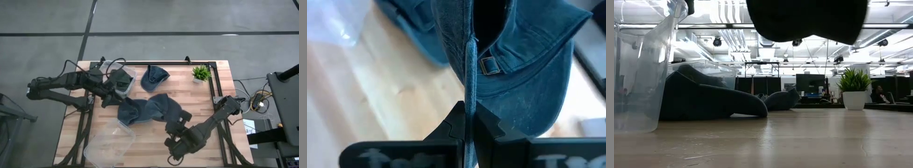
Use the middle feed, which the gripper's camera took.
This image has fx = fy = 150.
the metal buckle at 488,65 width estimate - 1.8 cm
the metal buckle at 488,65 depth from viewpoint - 17.4 cm
